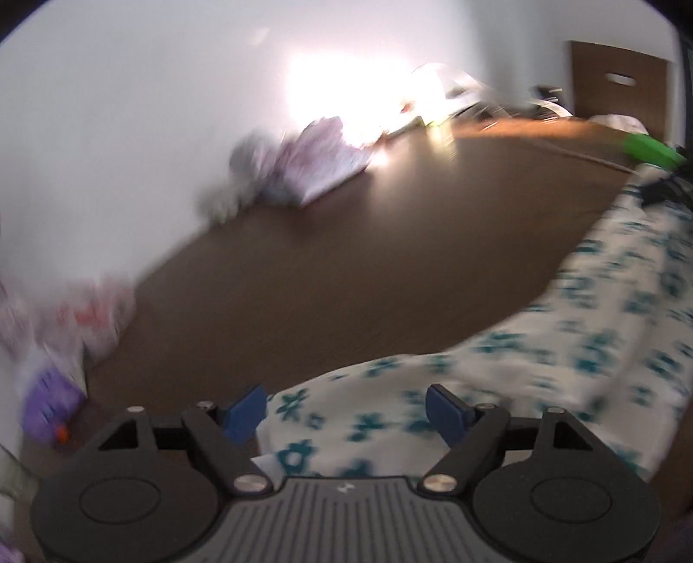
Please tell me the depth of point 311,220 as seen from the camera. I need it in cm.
43.3 cm
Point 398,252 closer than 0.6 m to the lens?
Yes
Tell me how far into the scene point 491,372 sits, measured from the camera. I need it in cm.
16.9 cm
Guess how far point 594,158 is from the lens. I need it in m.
0.326 m
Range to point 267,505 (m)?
0.052 m
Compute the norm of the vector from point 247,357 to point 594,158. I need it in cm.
52.3 cm
